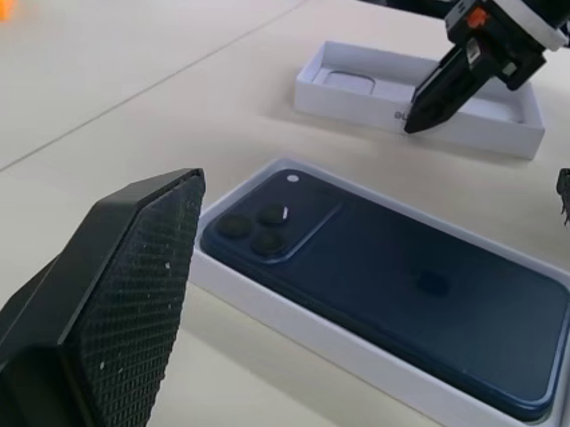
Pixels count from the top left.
> The phone seen at (463, 314) — how long is it? (Unit: centimetres) No need to be exact.
16
> How far into the scene is the phone seen at (463, 314), counting from the camera? (Unit: centimetres) No need to be exact.
22
